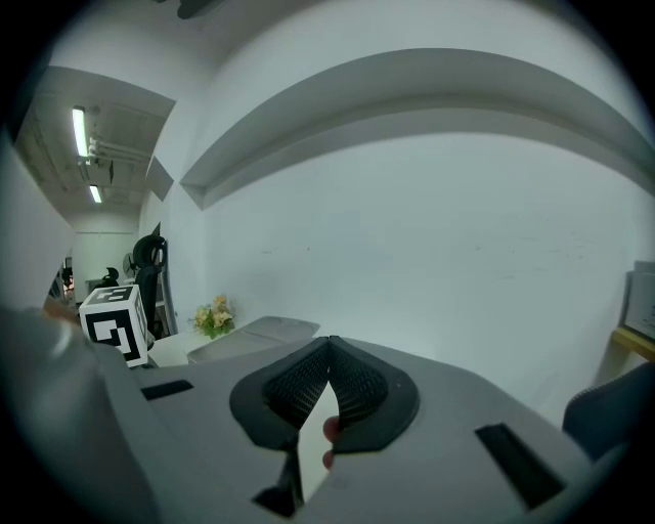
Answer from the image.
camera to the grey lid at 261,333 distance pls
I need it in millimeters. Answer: 331 millimeters
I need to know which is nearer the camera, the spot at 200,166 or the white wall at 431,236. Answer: the white wall at 431,236
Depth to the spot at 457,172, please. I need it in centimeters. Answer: 27.0 centimeters
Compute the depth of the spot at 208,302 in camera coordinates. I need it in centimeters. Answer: 74.1 centimeters
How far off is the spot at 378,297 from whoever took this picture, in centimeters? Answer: 36.5 centimeters
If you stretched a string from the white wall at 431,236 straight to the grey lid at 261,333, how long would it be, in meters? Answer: 0.452 meters
